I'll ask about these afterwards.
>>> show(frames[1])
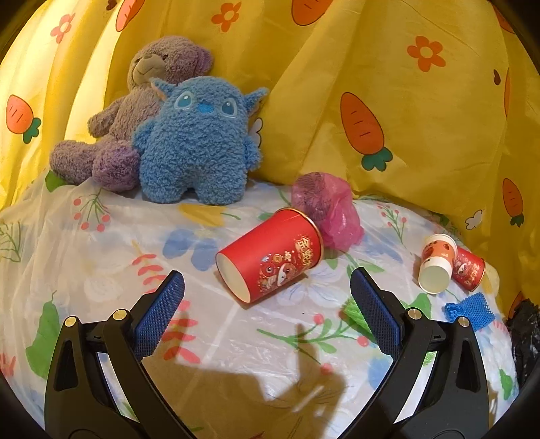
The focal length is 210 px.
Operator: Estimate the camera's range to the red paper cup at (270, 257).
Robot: 16.4 cm.
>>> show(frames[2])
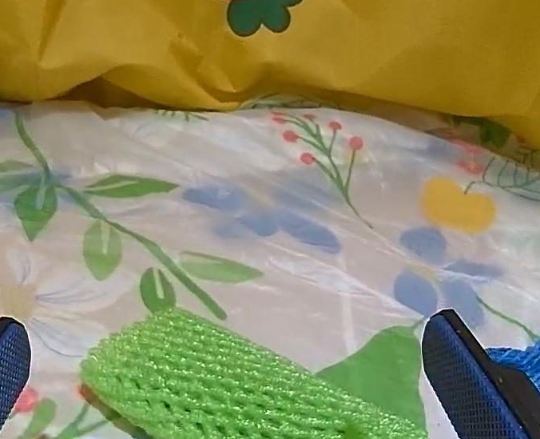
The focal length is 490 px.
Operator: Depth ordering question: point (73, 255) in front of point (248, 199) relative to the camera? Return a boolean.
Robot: True
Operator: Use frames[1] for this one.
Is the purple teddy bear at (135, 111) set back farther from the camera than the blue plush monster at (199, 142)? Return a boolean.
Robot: True
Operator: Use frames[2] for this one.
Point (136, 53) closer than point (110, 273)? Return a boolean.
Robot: False
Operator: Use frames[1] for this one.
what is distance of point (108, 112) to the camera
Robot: 31.6 cm.
